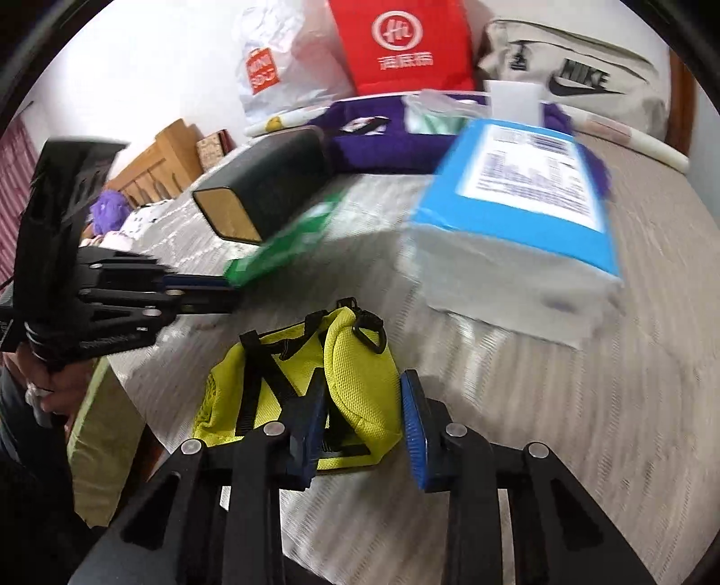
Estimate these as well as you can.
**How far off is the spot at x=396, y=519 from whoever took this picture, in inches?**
About 3.6 in.

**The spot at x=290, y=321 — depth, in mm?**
Roughly 166 mm from the viewpoint.

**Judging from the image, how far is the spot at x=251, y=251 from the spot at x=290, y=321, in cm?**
It's about 9.6 cm.

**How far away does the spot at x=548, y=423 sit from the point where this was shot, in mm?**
Its depth is about 97 mm.

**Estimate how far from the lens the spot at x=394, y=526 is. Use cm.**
About 9.0 cm from the camera.

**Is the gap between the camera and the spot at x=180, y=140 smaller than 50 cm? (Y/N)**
N.

